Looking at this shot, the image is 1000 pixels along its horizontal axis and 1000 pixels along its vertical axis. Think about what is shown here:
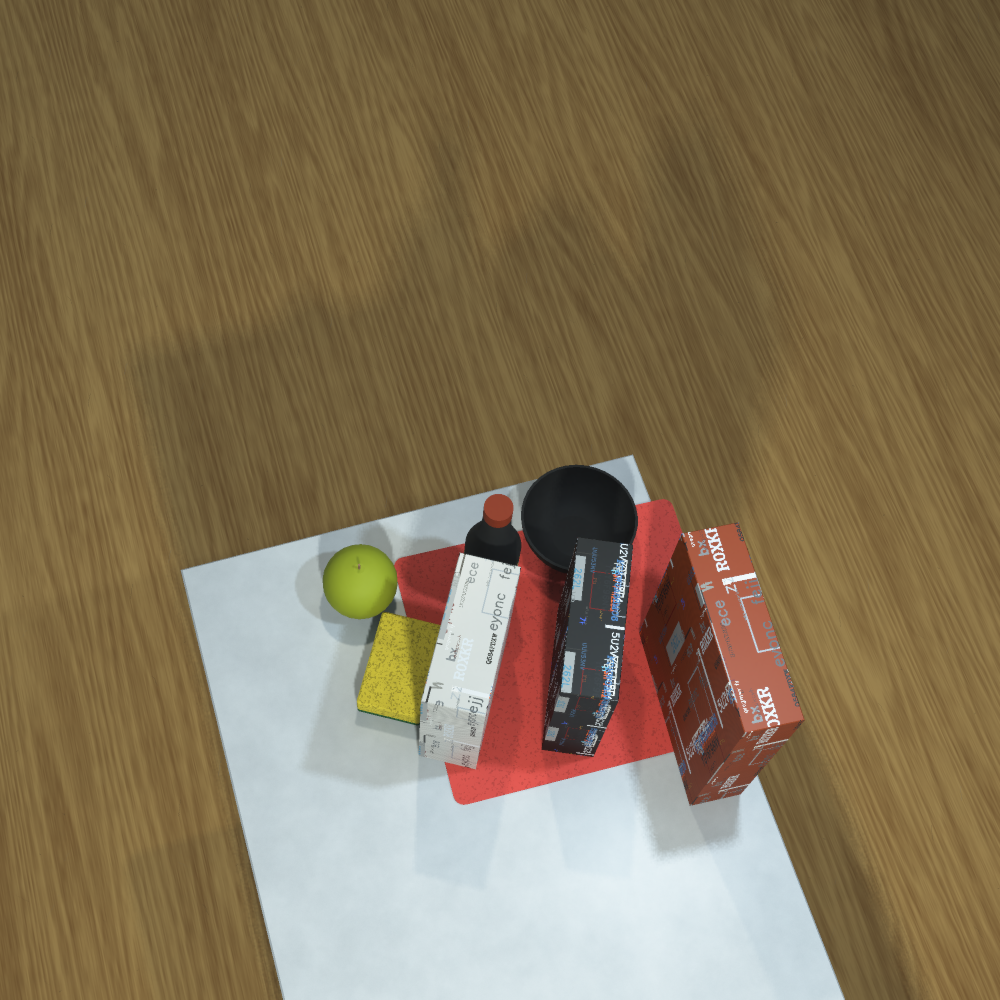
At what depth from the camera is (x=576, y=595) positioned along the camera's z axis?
1450 millimetres

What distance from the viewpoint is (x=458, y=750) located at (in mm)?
1525

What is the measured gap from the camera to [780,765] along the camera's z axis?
222.0 centimetres

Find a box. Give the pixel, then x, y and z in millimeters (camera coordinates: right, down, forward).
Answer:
[718, 665], at (205, 155, 1365)

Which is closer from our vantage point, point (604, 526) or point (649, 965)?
point (649, 965)

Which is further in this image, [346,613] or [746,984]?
[346,613]

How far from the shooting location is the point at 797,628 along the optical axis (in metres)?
2.319

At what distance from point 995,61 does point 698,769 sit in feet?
6.330

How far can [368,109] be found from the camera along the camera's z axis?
8.896 feet

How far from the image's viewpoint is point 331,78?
273.8cm

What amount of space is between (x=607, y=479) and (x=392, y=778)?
419mm

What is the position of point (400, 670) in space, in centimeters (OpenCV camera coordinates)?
(-10.9, 18.6, 158.7)

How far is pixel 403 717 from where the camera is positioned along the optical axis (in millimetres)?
1577

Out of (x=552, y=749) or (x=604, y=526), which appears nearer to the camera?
(x=552, y=749)

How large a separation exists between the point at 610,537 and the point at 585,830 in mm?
341

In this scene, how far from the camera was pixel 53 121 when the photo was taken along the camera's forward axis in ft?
8.709

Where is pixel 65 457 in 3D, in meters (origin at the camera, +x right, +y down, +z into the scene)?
(-0.708, -0.069, 2.367)

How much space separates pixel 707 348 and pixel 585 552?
1142mm
